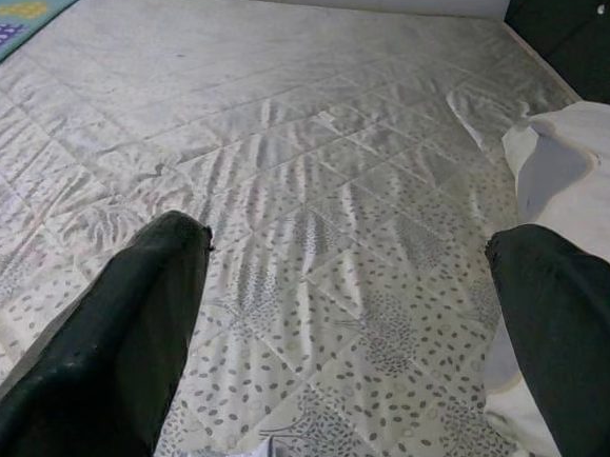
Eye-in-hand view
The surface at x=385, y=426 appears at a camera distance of 15.7 inches.
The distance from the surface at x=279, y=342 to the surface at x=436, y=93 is 26.0 inches.
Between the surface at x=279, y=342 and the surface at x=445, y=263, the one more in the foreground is the surface at x=279, y=342.
